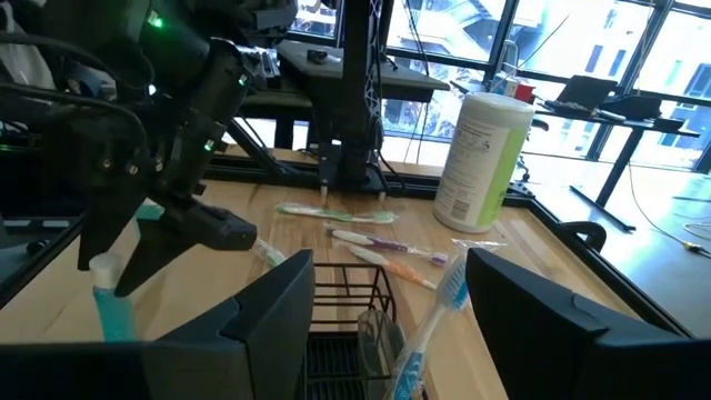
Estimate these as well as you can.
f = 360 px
Question: With x increasing rightward, is the step dx from the image centre to the blue bottle at <114, 307> positive?
Answer: no

Question: Does dragging the blue bottle at <114, 307> rightward take it away from the middle of the image?
Answer: no

